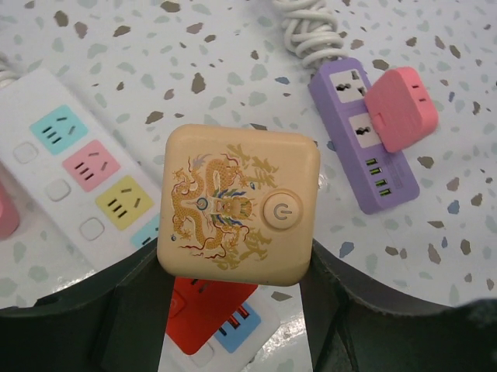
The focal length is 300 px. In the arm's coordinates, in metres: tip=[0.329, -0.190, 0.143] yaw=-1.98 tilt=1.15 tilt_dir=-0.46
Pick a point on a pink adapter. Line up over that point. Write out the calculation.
Pink adapter: at (401, 108)
Spot straight below the gripper: (236, 238)
Gap right in the image ~ 0.142 m
Gap up in the image ~ 0.120 m
Image right, in the arm's axes = (cos(yaw), sin(yaw)) = (cos(-1.98), sin(-1.98)) = (-0.398, -0.917)
Image up, in the arm's axes = (-sin(yaw), cos(yaw)) = (0.917, -0.398)
Move = gap right * image right + gap up * image up = 0.142 * (-0.398, -0.917) + 0.120 * (0.917, -0.398) = (0.054, -0.178) m
Target = tip + move = (0.329, -0.190) + (0.054, -0.178) = (0.383, -0.368) m
Distance to move = sqrt(0.054**2 + (-0.178)**2) = 0.186 m
Lined up to begin with (within 0.02 m)? 0.186 >= 0.02, so no
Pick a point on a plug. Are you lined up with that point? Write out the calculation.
Plug: at (125, 201)
Spot straight below the gripper: (236, 238)
Gap right in the image ~ -0.082 m
Gap up in the image ~ 0.041 m
Image right, in the arm's axes = (cos(yaw), sin(yaw)) = (cos(-1.98), sin(-1.98)) = (-0.398, -0.917)
Image up, in the arm's axes = (-sin(yaw), cos(yaw)) = (0.917, -0.398)
Move = gap right * image right + gap up * image up = -0.082 * (-0.398, -0.917) + 0.041 * (0.917, -0.398) = (0.070, 0.059) m
Target = tip + move = (0.329, -0.190) + (0.070, 0.059) = (0.399, -0.131) m
Distance to move = sqrt(0.070**2 + 0.059**2) = 0.092 m
Lined up (within 0.02 m)? 0.092 >= 0.02, so no
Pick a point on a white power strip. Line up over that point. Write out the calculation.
White power strip: at (73, 168)
Spot straight below the gripper: (236, 238)
Gap right in the image ~ -0.125 m
Gap up in the image ~ 0.066 m
Image right, in the arm's axes = (cos(yaw), sin(yaw)) = (cos(-1.98), sin(-1.98)) = (-0.398, -0.917)
Image up, in the arm's axes = (-sin(yaw), cos(yaw)) = (0.917, -0.398)
Move = gap right * image right + gap up * image up = -0.125 * (-0.398, -0.917) + 0.066 * (0.917, -0.398) = (0.110, 0.088) m
Target = tip + move = (0.329, -0.190) + (0.110, 0.088) = (0.439, -0.102) m
Distance to move = sqrt(0.110**2 + 0.088**2) = 0.141 m
Lined up to begin with (within 0.02 m)? 0.141 >= 0.02, so no
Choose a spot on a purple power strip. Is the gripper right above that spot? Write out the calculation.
Purple power strip: at (380, 176)
Spot straight below the gripper: (236, 238)
Gap right in the image ~ 0.143 m
Gap up in the image ~ 0.074 m
Image right, in the arm's axes = (cos(yaw), sin(yaw)) = (cos(-1.98), sin(-1.98)) = (-0.398, -0.917)
Image up, in the arm's axes = (-sin(yaw), cos(yaw)) = (0.917, -0.398)
Move = gap right * image right + gap up * image up = 0.143 * (-0.398, -0.917) + 0.074 * (0.917, -0.398) = (0.011, -0.161) m
Target = tip + move = (0.329, -0.190) + (0.011, -0.161) = (0.340, -0.351) m
Distance to move = sqrt(0.011**2 + (-0.161)**2) = 0.161 m
Lined up (within 0.02 m)? 0.161 >= 0.02, so no
